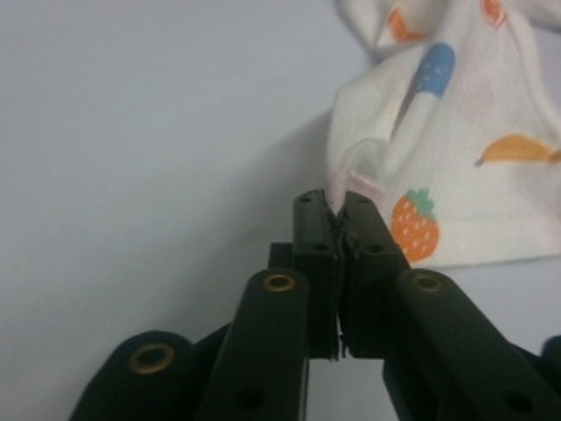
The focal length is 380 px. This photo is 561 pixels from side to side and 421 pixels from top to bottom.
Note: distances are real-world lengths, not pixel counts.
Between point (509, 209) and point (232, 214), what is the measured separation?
10.5cm

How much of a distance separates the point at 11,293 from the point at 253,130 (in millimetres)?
100

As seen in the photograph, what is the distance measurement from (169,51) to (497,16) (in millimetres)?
150

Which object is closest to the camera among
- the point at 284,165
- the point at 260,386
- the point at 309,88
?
the point at 260,386

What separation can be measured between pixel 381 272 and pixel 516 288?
0.090 m

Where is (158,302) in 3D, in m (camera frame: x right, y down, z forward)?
(-0.038, 0.029, 0.120)

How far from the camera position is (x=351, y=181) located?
10.7 centimetres

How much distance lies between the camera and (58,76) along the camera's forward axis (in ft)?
0.530

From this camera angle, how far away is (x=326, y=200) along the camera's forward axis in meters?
0.100

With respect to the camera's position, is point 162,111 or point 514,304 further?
point 162,111

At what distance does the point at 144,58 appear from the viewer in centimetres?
17.2

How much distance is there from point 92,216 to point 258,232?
5.7 centimetres

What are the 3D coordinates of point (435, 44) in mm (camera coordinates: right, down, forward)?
(57, -61, 136)

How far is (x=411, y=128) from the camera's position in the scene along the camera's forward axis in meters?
0.121

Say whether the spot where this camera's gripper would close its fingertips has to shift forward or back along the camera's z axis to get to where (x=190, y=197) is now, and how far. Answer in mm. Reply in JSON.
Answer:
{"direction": "forward", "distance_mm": 26}

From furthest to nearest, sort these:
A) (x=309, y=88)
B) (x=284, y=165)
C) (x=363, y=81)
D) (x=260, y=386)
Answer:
(x=309, y=88) > (x=284, y=165) > (x=363, y=81) > (x=260, y=386)

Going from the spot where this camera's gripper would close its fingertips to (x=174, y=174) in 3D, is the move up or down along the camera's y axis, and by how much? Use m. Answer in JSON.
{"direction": "up", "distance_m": 0.021}

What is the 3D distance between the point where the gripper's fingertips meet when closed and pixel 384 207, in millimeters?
23

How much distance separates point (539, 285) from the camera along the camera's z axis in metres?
0.136

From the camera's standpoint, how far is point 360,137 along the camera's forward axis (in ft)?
0.363

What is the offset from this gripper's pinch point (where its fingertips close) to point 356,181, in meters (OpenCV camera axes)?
(0.008, -0.016, -0.005)

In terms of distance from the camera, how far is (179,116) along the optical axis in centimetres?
15.7

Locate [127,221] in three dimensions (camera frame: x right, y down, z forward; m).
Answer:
(-0.052, 0.004, 0.132)

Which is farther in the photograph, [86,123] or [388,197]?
[86,123]

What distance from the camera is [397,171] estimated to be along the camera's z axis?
0.124 m

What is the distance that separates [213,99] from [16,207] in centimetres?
8.3
